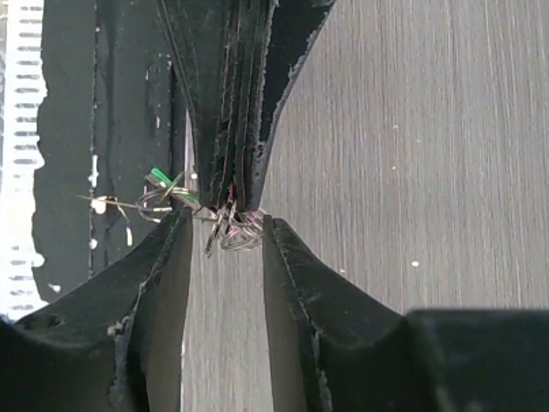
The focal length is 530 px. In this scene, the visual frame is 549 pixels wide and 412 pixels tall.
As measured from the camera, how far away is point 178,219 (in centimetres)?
13.7

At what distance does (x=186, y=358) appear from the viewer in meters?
0.418

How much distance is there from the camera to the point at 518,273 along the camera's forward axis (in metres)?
0.469

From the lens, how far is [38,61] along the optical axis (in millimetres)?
393

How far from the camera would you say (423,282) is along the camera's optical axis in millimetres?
454

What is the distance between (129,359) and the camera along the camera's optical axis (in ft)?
0.214

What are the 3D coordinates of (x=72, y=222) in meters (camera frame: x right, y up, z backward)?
(-0.155, -0.012, -0.399)

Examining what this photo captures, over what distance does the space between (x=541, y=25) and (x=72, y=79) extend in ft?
1.329

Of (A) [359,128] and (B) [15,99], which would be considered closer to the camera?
(B) [15,99]

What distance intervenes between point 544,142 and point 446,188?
3.94 inches

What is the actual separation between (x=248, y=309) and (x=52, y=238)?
16.1 cm

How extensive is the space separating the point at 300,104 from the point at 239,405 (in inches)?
9.58

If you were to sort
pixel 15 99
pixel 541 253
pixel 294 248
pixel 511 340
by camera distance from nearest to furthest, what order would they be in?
pixel 511 340
pixel 294 248
pixel 15 99
pixel 541 253

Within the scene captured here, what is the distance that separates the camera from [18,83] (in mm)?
390

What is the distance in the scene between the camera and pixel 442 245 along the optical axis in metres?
0.457

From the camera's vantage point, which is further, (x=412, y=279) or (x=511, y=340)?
(x=412, y=279)

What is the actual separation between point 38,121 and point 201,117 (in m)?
0.305

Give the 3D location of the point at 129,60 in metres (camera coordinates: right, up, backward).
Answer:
(-0.115, 0.115, -0.406)

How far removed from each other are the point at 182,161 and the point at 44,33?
148 mm

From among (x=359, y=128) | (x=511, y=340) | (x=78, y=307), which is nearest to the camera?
(x=511, y=340)

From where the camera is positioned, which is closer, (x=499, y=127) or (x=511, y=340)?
(x=511, y=340)

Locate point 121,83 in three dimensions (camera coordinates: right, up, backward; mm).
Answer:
(-121, 96, -406)

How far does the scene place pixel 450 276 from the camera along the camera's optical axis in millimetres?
458
